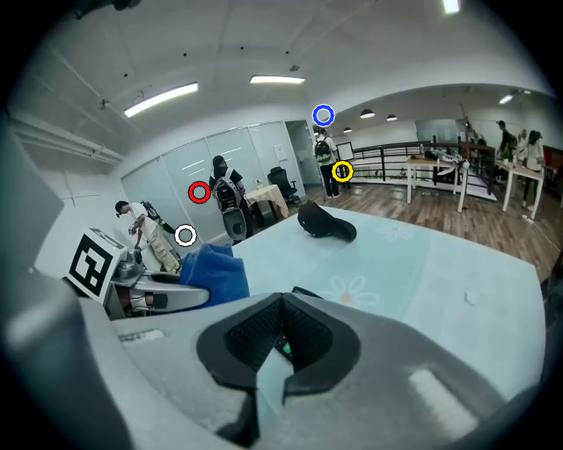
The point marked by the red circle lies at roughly two hundred seventy-one centimetres from the camera.
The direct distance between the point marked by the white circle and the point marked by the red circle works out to one hundred seven centimetres.
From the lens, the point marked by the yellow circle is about three hundred sixty-eight centimetres away.
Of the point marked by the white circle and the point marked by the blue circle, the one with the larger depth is the point marked by the blue circle.
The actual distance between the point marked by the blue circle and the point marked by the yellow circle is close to one hundred eighty-three centimetres.
